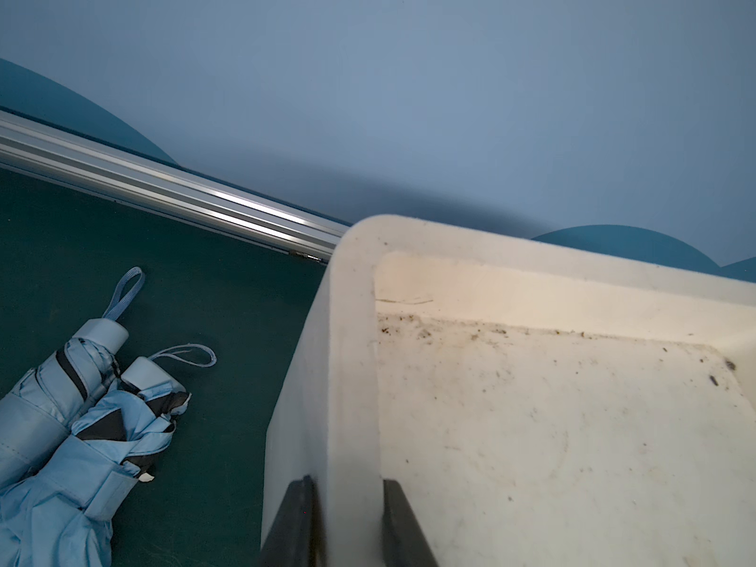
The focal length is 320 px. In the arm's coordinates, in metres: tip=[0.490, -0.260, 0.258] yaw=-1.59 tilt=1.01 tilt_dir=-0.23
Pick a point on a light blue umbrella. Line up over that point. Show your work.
Light blue umbrella: pixel (6, 445)
Spot straight below the gripper: (345, 488)
Error right in the picture ~ -0.192 m
Error up in the picture ~ 0.029 m
Picture right, in the arm's axes = (cos(yaw), sin(yaw)) = (cos(-1.59), sin(-1.59)) = (-0.019, -1.000)
Picture up, in the arm's axes = (-sin(yaw), cos(yaw)) = (1.000, -0.019)
Move = error right * picture right + error up * picture up = -0.192 * (-0.019, -1.000) + 0.029 * (1.000, -0.019) = (0.033, 0.191) m
Goal = tip + move = (0.490, -0.260) + (0.033, 0.191) = (0.523, -0.069) m
Distance to move = sqrt(0.033**2 + 0.191**2) = 0.194 m
Lined up before moving (within 0.02 m)? 0.194 >= 0.02, so no
